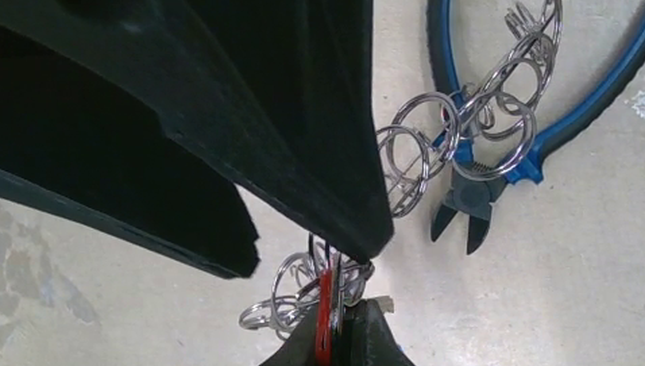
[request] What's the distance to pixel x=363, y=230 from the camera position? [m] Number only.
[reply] 0.11
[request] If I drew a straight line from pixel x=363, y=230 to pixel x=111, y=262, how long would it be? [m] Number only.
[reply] 0.27
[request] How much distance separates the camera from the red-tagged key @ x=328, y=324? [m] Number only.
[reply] 0.12
